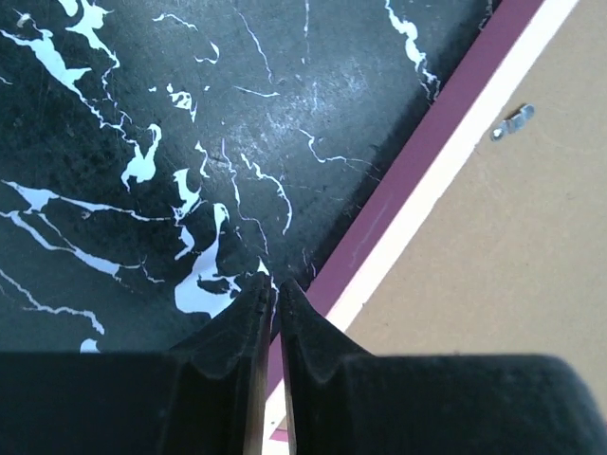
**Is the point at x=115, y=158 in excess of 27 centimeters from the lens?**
No

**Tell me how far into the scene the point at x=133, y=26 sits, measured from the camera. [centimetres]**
12.0 centimeters

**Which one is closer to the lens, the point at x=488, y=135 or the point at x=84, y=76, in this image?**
The point at x=84, y=76

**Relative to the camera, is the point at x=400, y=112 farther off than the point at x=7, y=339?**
Yes

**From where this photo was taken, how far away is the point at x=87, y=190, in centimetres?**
13.2 centimeters

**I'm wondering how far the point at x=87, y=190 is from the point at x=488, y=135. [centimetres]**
16.9 centimeters

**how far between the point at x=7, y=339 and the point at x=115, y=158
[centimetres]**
7.8 centimeters

